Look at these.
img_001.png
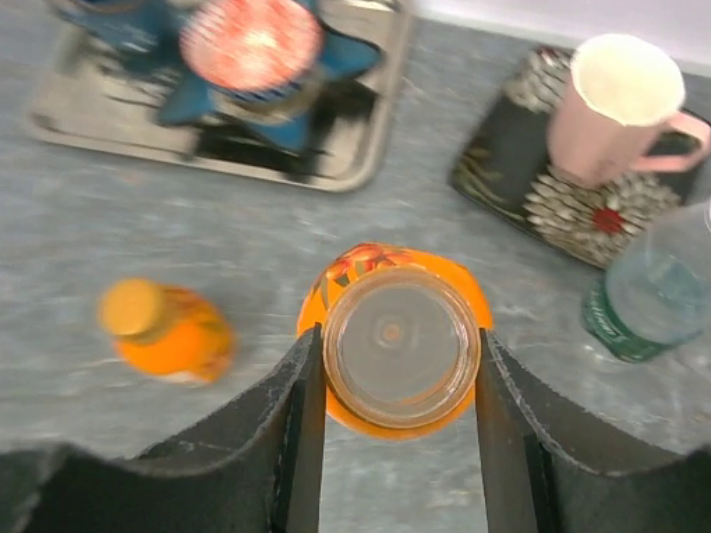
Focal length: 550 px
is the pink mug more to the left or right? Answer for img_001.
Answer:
right
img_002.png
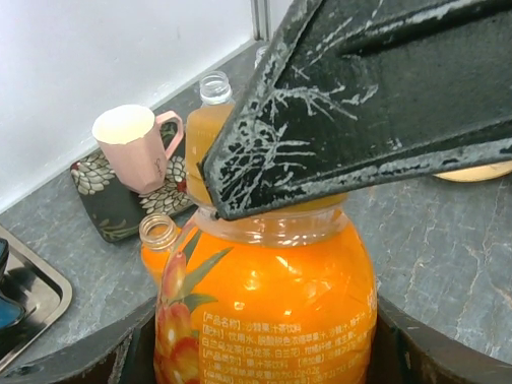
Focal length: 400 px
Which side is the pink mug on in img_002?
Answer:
left
